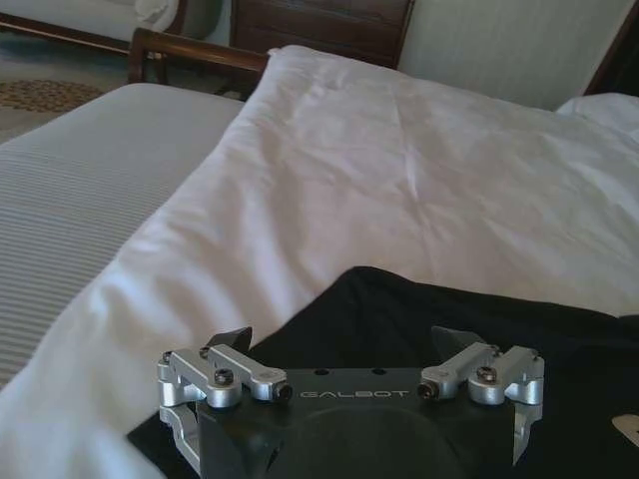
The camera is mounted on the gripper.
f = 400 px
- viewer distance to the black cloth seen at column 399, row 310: 33 centimeters
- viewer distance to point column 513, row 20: 288 centimeters
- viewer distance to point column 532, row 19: 287 centimeters
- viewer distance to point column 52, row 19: 243 centimeters
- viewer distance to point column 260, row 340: 29 centimeters
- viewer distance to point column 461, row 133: 83 centimeters
